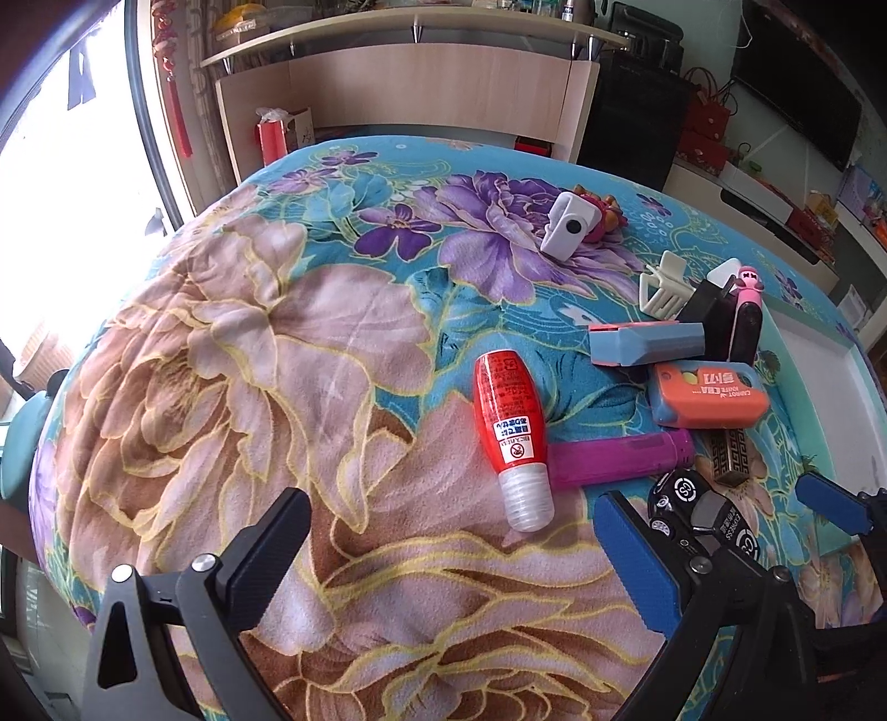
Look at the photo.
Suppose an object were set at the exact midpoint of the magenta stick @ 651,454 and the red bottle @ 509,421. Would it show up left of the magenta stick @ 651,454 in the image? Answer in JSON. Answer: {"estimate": "yes"}
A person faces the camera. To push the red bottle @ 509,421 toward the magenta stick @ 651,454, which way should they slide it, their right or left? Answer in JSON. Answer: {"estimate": "left"}
